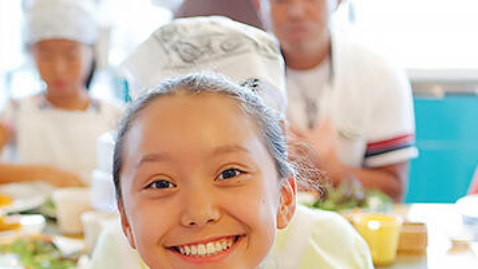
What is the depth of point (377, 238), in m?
2.385
